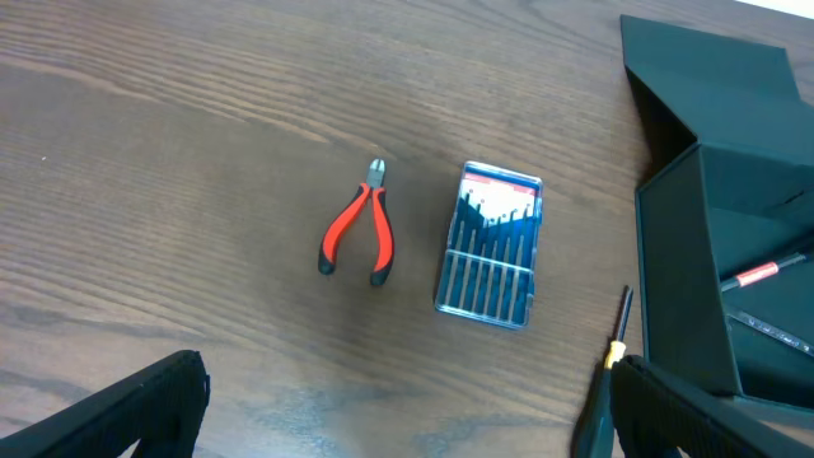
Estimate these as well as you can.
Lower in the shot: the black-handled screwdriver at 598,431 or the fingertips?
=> In the shot, the black-handled screwdriver at 598,431 appears lower than the fingertips.
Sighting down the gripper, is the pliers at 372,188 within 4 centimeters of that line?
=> no
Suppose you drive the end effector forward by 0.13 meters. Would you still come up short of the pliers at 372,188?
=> yes
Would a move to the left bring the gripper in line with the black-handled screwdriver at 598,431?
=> no
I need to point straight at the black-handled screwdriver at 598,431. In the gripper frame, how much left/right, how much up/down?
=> Move 0.133 meters right and 0.181 meters down.
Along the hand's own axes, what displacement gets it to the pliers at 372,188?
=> Move the gripper 0.031 meters left, 0.049 meters down and 0.252 meters forward.
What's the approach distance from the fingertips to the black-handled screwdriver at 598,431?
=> 0.125 meters in the pointing direction.
